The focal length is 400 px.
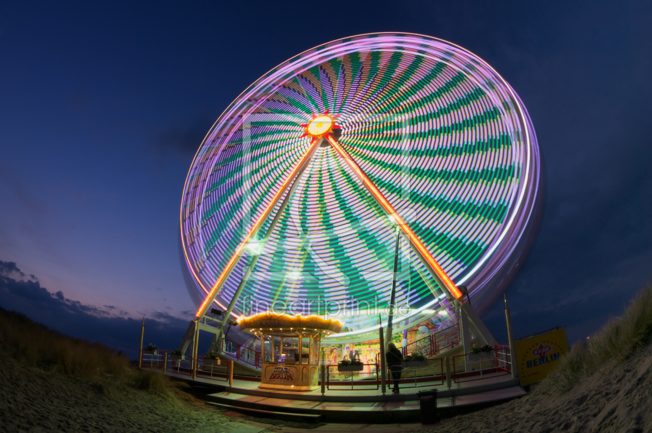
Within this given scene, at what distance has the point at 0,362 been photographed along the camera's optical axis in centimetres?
600

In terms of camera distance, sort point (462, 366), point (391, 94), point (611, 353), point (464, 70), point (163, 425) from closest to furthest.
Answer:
1. point (611, 353)
2. point (163, 425)
3. point (462, 366)
4. point (464, 70)
5. point (391, 94)

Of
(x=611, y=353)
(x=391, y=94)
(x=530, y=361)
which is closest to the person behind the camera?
(x=611, y=353)

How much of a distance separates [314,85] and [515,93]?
8744 mm

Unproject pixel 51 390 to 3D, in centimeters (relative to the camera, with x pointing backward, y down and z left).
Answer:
(-605, 263, 415)

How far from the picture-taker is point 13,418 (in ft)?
15.3

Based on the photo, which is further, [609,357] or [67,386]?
[67,386]

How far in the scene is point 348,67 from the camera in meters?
17.3

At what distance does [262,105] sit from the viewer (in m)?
18.5

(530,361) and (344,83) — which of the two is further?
(344,83)

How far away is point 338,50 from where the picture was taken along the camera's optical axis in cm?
1620

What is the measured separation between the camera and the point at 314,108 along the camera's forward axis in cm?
1831

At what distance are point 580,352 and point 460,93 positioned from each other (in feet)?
38.3

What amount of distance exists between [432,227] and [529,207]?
150 inches

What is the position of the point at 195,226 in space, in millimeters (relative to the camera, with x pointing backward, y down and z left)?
(-18625, 457, 6070)

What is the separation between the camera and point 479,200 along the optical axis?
1370 centimetres

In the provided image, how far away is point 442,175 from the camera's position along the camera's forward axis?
15.3 m

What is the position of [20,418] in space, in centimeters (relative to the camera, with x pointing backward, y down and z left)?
(-471, 238, 359)

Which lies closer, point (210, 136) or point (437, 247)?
point (437, 247)

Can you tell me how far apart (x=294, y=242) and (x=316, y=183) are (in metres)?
3.46

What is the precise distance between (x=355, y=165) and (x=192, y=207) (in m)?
8.21

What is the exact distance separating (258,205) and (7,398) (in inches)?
561

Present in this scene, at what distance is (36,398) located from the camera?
5.51m
